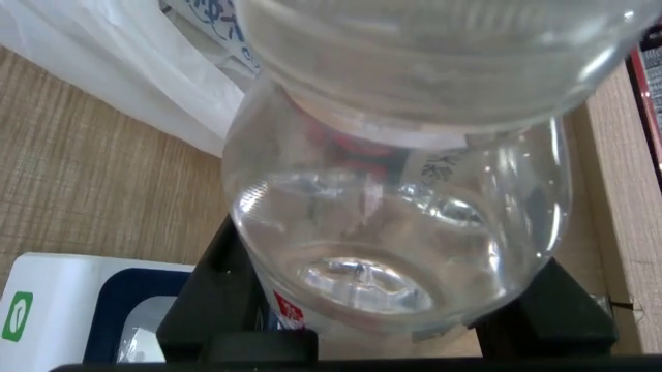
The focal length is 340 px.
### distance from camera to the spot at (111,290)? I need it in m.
0.136

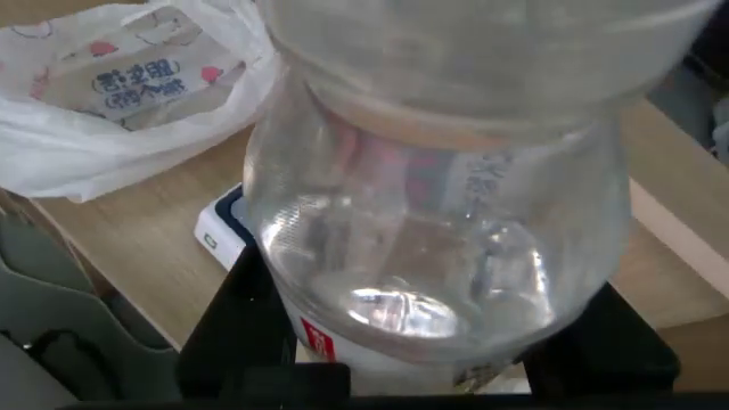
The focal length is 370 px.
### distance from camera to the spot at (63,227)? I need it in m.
0.373

